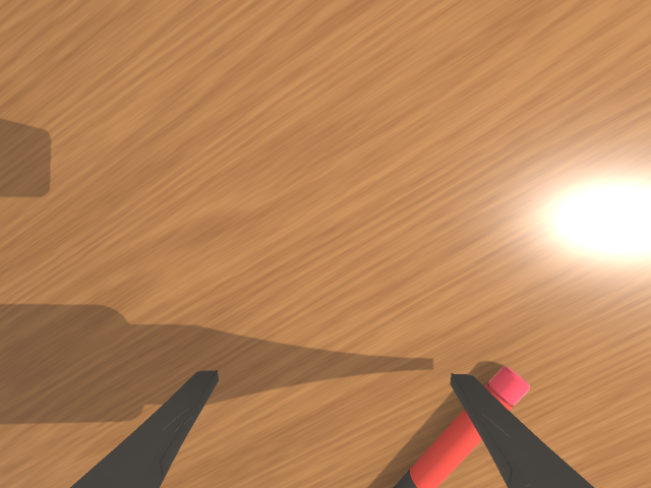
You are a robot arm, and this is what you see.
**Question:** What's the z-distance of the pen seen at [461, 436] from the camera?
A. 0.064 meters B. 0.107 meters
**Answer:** B

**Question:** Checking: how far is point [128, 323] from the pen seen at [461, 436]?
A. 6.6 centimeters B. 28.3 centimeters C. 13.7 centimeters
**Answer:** C

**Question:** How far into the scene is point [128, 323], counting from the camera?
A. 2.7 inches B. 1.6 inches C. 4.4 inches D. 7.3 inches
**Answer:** C

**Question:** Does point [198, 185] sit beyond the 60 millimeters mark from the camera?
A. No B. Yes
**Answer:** B

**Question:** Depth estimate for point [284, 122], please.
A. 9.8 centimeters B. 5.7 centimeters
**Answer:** A

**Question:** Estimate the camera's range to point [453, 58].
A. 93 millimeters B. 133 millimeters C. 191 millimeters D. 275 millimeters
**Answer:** A

